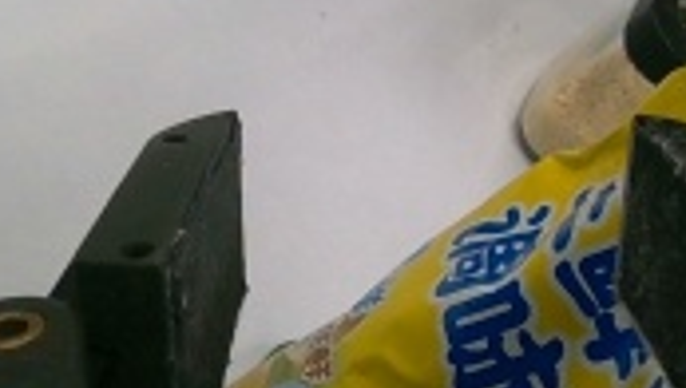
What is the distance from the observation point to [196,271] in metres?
0.09

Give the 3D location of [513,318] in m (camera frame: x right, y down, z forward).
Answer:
(0.029, 0.021, 0.146)

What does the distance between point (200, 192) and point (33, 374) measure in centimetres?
2.9

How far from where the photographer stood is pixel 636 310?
10.0 cm

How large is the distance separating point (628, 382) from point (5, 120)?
194mm

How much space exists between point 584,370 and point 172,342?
86mm

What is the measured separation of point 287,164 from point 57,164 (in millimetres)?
78

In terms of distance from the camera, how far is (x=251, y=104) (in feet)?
0.99

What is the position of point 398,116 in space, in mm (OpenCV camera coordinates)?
(21, -30, 334)

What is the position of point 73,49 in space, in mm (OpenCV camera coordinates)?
(-87, -47, 276)

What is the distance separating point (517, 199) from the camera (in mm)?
167

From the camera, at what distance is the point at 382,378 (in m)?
0.16

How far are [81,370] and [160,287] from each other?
11 millimetres

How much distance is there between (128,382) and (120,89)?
215 mm

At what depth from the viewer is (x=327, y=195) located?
0.30m

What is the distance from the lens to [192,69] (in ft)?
0.97

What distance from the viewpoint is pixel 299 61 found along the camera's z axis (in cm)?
32.2

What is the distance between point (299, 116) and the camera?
309 millimetres
